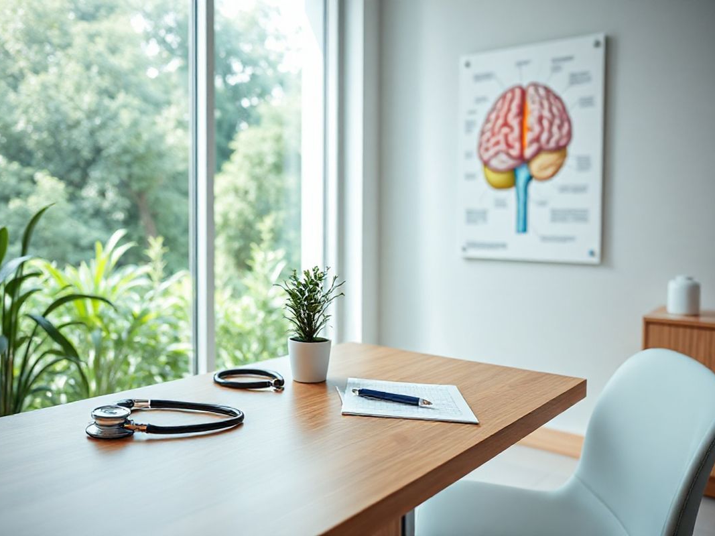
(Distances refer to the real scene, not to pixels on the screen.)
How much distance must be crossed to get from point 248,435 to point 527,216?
8.03 ft

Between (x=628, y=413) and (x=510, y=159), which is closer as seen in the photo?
(x=628, y=413)

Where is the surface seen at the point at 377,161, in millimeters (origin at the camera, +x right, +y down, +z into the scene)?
(117, -625, 3818)

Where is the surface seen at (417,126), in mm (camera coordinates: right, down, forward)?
(337, -789, 3656)

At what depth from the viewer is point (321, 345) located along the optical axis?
141cm

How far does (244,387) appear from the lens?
1394 millimetres

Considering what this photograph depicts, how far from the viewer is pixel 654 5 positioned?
2889 millimetres

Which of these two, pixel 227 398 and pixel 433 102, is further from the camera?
pixel 433 102

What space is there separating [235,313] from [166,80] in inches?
43.9

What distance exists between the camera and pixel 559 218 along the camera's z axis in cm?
317

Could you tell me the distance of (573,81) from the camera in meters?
3.09

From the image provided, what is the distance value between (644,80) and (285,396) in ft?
7.91

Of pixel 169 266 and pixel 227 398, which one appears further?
pixel 169 266

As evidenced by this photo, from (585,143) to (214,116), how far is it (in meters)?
1.72

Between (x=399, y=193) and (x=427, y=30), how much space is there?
35.7 inches

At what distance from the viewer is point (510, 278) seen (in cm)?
335

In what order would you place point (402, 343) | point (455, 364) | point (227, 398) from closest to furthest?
point (227, 398) → point (455, 364) → point (402, 343)

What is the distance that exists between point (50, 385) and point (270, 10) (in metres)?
2.05

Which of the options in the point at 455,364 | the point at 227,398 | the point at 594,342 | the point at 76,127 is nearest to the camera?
the point at 227,398

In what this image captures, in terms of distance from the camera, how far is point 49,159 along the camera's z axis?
93.8 inches

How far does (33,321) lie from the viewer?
2248 mm

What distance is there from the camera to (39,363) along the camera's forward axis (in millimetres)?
2458

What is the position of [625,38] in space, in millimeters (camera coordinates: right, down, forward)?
(1211, -1038, 2964)
